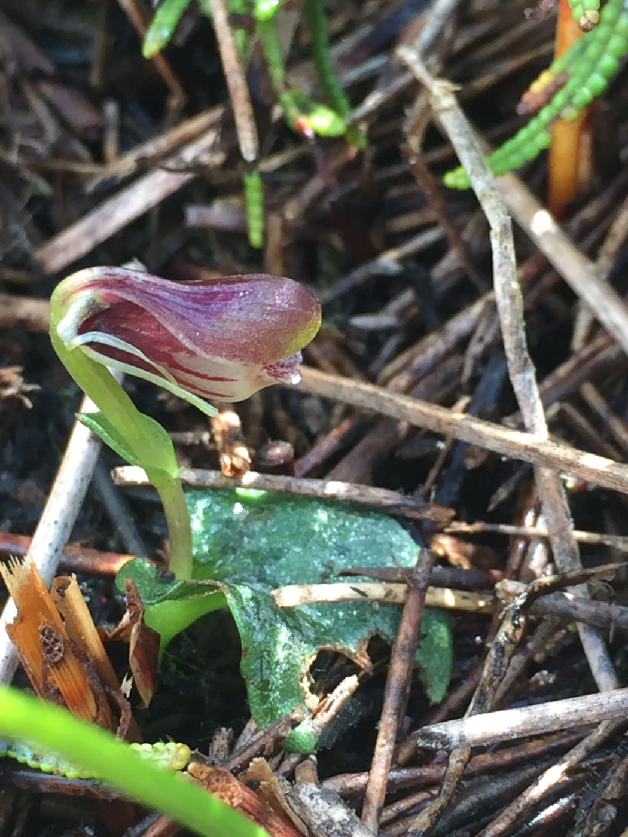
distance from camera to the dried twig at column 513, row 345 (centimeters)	8.6
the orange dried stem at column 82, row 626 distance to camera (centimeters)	7.3
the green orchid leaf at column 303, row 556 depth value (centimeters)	8.4
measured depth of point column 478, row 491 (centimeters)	8.9
